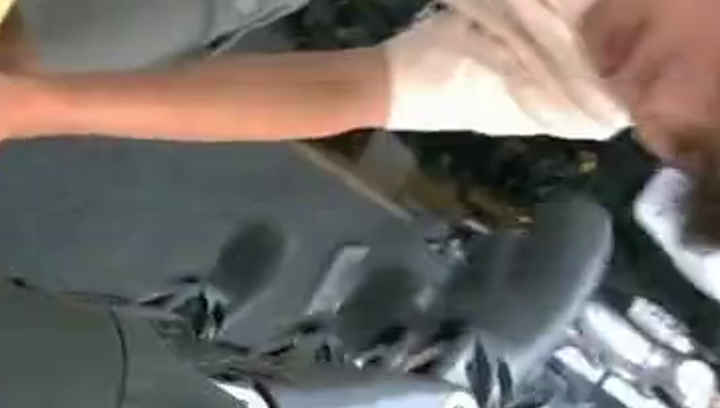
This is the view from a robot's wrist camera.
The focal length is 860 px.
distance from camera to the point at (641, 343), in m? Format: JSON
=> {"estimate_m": 1.789}
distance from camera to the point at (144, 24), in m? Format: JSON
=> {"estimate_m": 0.980}
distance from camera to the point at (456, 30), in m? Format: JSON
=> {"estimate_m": 0.733}
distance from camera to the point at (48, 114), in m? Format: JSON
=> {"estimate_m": 0.576}
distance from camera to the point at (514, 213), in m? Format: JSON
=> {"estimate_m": 2.041}
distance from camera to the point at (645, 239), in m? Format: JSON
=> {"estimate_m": 1.850}
